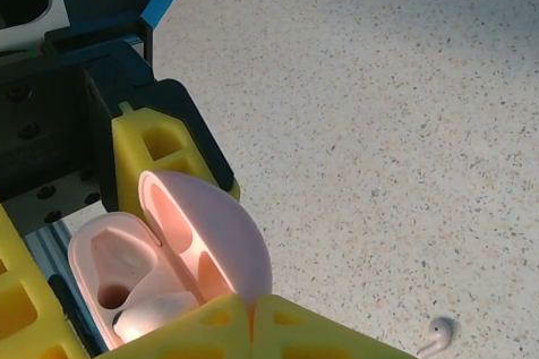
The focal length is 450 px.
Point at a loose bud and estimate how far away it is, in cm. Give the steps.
Position in the image: (436, 334)
Edge pixels: (429, 356), (447, 317)
Size in pixels = √((447 - 429)² + (356 - 317)²) = 43 px
True size ≈ 3.1 cm
Depth = focal length · true size / size in pixels = 450 · 3.1 / 43 = 32.4 cm
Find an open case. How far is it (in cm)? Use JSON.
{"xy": [114, 274], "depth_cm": 10.8}
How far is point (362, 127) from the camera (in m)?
0.420
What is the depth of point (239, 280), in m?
0.089
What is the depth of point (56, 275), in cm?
60.9
